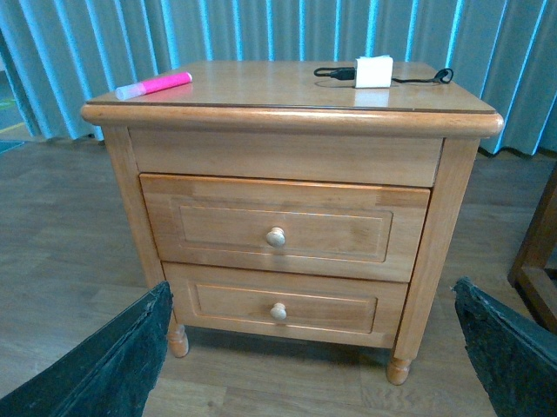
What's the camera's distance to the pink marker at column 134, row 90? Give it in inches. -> 17.1
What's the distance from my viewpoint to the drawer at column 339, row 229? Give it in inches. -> 17.8
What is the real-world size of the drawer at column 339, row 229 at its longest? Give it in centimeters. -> 36.9
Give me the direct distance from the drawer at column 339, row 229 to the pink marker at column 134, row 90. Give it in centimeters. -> 31.6
